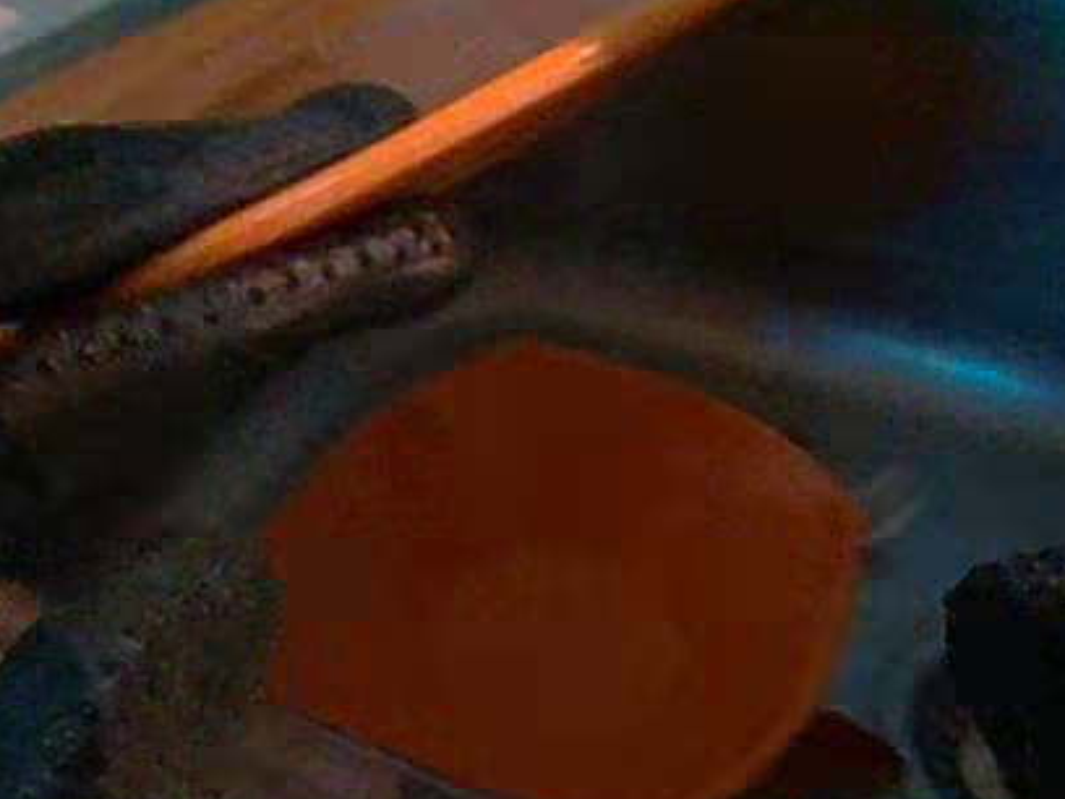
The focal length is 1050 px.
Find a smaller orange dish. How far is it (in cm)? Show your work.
Pixel: (570, 580)
Edges: (306, 483), (829, 681)
Apparent span = √((829 − 306)² + (681 − 483)²) = 559 px
Physical span ≈ 19.8 cm
Depth = focal length × physical span / apparent span = 1050 × 19.8 / 559 = 37.2 cm
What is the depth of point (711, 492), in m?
0.375
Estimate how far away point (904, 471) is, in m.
0.432
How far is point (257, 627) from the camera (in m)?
0.098
